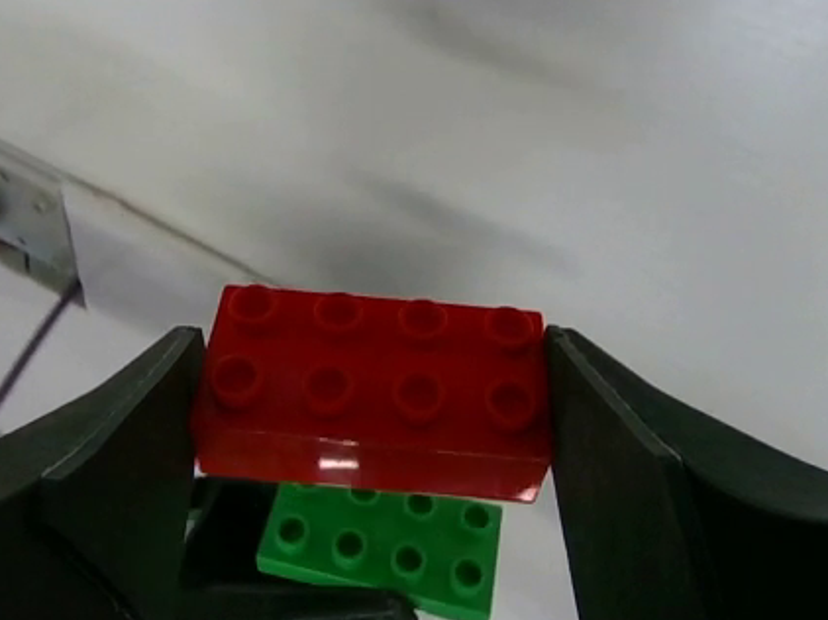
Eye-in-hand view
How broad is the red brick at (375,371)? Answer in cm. 3.5 centimetres
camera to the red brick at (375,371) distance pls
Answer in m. 0.138 metres
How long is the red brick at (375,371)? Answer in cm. 6.0 centimetres
